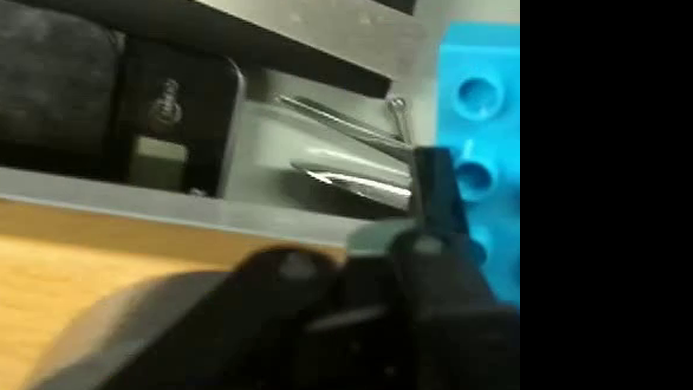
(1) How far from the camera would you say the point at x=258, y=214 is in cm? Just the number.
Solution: 35.0
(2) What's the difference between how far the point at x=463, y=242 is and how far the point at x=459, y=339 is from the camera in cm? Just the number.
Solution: 3.3
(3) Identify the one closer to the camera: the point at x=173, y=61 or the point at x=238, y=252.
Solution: point at x=238, y=252
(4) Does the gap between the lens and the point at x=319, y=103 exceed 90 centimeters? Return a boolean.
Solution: false
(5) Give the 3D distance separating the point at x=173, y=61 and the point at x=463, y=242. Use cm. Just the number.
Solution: 26.1
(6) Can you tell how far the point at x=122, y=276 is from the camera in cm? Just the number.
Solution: 28.5
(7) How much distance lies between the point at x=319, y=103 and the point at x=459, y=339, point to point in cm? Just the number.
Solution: 31.0
